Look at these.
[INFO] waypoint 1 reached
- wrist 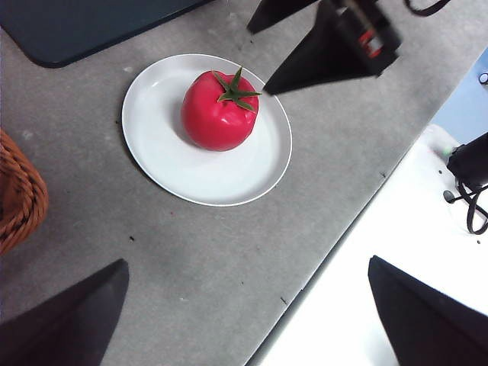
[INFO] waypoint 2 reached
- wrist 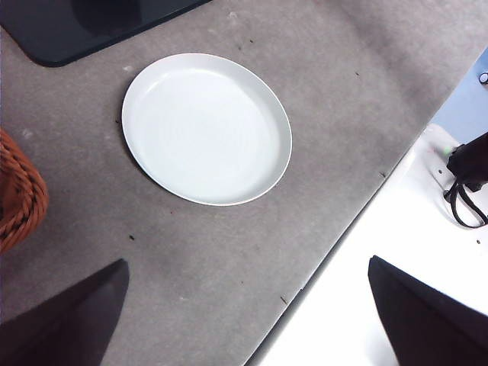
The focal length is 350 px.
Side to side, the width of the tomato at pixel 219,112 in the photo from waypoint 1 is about 76 mm.
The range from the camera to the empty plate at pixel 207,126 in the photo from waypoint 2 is 389 mm.
